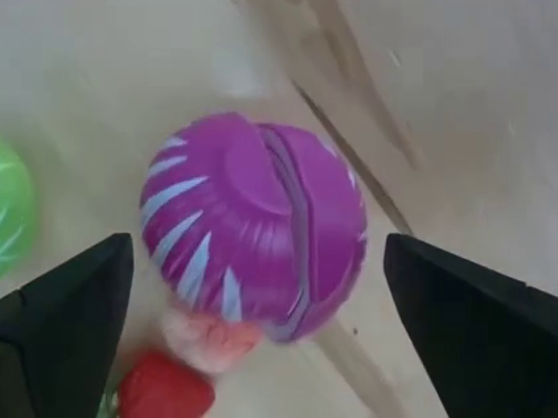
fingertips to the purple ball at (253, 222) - 2 centimetres.
